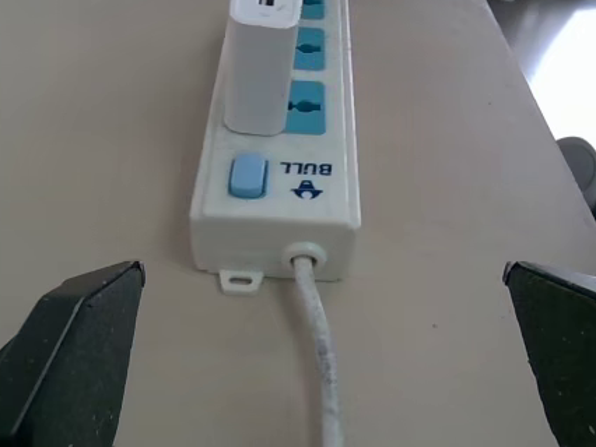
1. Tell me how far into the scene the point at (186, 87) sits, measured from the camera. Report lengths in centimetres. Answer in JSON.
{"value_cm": 27.9}
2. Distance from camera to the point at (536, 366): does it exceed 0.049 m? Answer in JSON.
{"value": true}
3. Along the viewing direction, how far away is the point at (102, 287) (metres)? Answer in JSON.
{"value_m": 0.082}
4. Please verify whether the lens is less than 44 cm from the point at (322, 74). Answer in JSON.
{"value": true}
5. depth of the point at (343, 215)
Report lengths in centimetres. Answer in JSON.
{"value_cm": 18.7}
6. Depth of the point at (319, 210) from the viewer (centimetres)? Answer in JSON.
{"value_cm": 18.7}
